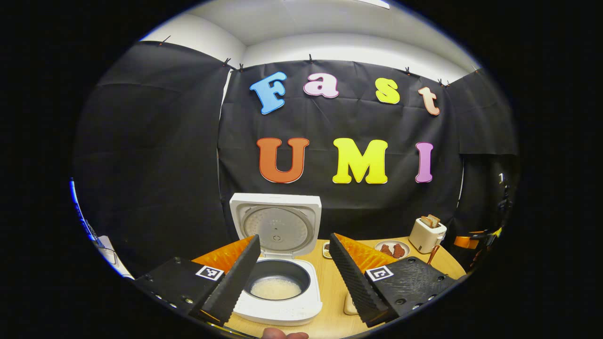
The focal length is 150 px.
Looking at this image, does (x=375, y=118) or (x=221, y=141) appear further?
(x=221, y=141)

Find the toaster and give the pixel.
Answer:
(426, 234)

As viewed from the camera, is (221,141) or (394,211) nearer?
(394,211)

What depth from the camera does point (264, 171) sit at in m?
0.858

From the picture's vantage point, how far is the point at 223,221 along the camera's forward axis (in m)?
0.863

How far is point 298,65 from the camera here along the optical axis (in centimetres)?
79.4

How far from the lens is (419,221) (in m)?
0.535

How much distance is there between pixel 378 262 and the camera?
79 mm

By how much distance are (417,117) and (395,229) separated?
2.703 ft

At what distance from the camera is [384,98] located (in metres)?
0.726

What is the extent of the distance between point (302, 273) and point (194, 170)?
776 mm

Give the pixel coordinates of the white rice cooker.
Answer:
[275,301]

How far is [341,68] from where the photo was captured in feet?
2.476

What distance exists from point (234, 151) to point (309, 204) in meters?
0.722

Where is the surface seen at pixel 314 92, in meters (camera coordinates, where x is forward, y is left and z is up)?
(0.798, -0.084, 0.540)

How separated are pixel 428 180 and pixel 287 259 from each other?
0.921 m

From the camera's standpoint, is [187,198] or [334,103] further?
[334,103]

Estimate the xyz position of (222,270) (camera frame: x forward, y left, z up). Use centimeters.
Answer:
(6.9, 5.3, -7.5)

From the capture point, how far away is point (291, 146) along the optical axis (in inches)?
32.92
